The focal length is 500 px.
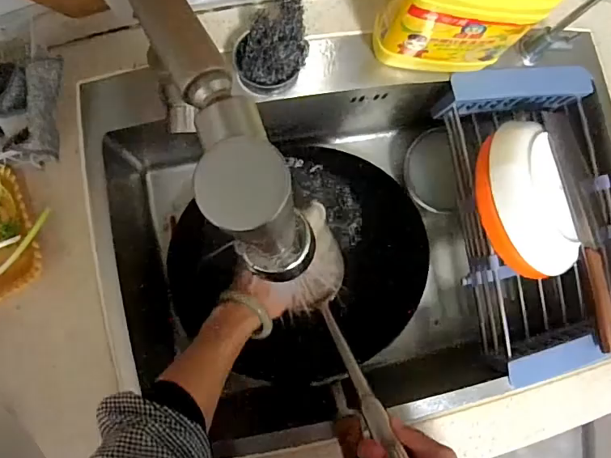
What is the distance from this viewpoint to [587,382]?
21.67 inches

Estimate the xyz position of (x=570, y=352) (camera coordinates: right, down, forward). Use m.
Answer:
(0.324, 0.148, 0.534)

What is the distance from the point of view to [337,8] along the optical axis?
1.797 ft

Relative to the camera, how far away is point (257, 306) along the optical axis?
0.523 meters

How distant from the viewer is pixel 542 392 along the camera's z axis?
0.543 m

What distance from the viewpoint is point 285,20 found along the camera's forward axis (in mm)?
485

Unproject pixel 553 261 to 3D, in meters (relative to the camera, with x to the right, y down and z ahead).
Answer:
(0.292, 0.036, 0.537)

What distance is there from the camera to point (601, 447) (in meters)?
1.172

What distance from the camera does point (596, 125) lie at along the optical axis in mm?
582

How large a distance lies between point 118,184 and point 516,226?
0.444m

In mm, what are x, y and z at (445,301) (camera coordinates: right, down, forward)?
(262, 134, 901)

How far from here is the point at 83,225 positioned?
1.642 feet

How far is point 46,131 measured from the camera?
1.451 feet
